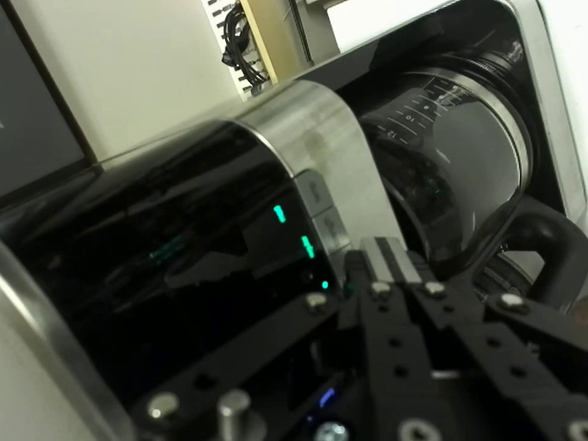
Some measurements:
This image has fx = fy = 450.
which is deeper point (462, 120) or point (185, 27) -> point (185, 27)
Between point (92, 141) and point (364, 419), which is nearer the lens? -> point (364, 419)
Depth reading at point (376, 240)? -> approximately 16.7 cm
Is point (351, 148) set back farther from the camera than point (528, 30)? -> no
